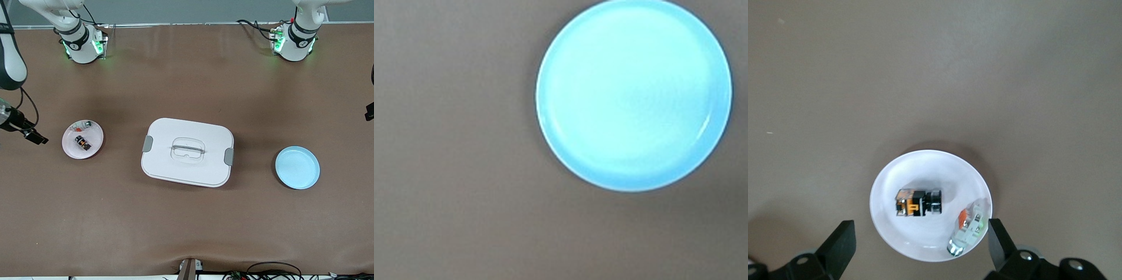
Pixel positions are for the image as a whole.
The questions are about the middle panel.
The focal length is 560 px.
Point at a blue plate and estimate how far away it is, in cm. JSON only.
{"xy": [635, 94], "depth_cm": 54.3}
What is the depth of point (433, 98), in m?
0.56
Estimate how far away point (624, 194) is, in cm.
56.8
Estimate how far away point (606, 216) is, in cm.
57.3
